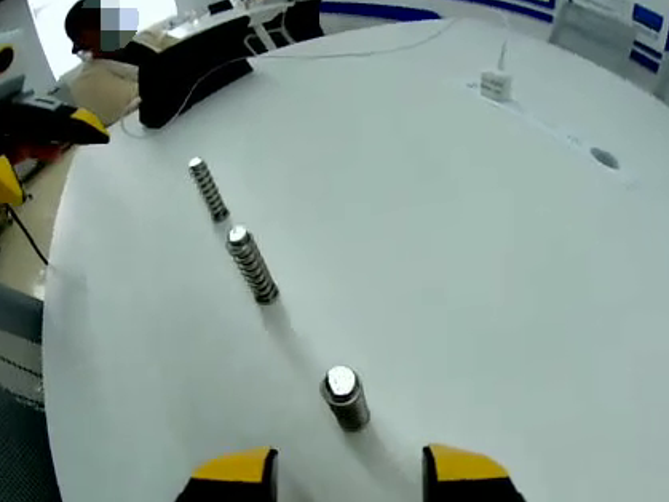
Operator: What's the depth of the white table near <553, 298> in this frame?
Robot: Approximately 7.3 in.
Operator: The point at <617, 127> or the point at <324, 186>, farther from camera?
Robot: It's the point at <617, 127>.
Operator: please estimate depth for the point at <581, 402>
Robot: Roughly 5.4 in from the viewpoint.
Operator: depth of the point at <324, 26>
Robot: It's 133.8 in away.
Operator: Find the distance between the white table near <553, 298> and the point at <296, 298>.
Robot: My estimate is 6.7 in.
Operator: Which one is closer to the lens, the point at <396, 183> or the point at <256, 315>, in this image?
Robot: Going with the point at <256, 315>.
Operator: How far back from the lens is the point at <296, 298>?
Robot: Its depth is about 8.4 in.
Operator: what's the real distance the point at <581, 402> to the point at <256, 315>
Robot: Approximately 8.1 in.
